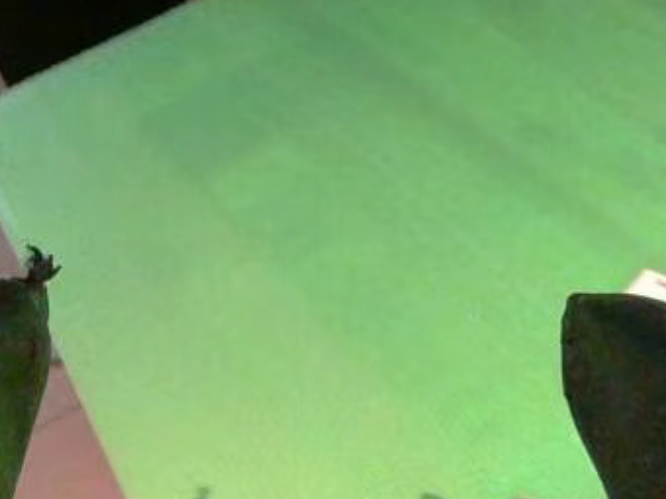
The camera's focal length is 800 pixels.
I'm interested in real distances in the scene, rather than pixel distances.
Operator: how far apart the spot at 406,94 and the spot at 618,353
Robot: Somewhere around 34.6 cm.
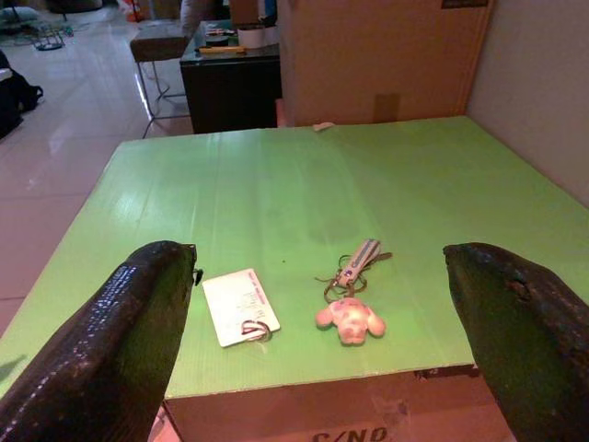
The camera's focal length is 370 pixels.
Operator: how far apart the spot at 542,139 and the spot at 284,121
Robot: Somewhere around 53.4 cm.
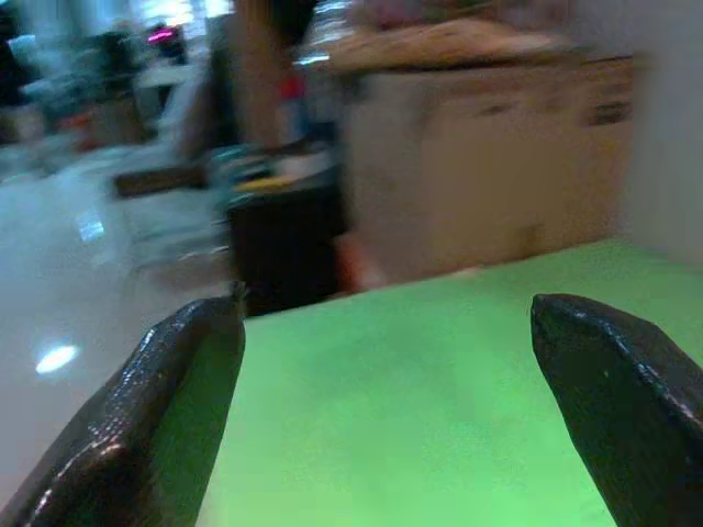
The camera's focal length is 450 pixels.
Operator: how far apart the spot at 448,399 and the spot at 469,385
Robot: Somewhere around 2.7 cm.
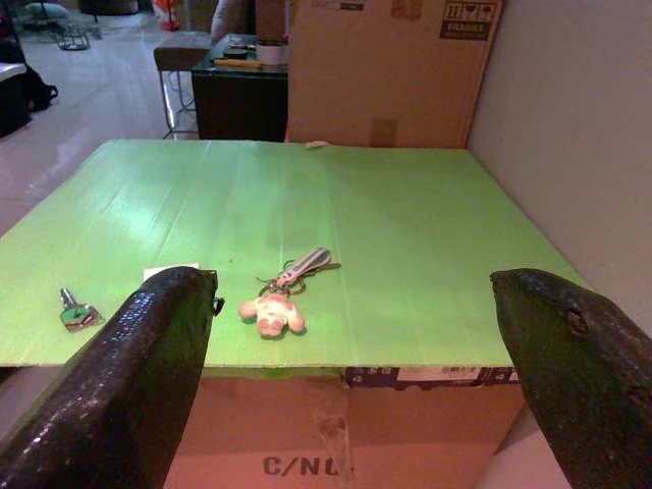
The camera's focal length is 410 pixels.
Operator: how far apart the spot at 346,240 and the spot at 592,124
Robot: Somewhere around 28.9 cm.
